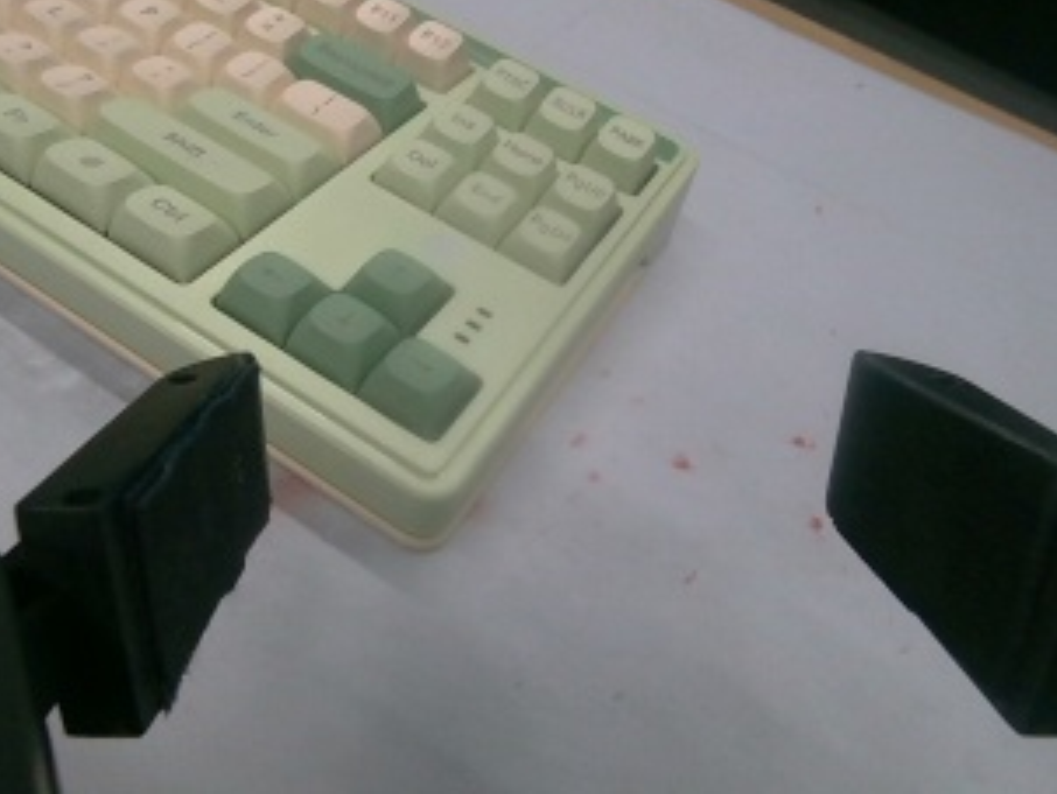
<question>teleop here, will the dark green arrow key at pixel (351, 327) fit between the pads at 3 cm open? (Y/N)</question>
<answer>Y</answer>
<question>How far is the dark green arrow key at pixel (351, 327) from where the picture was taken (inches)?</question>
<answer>6.1 in</answer>
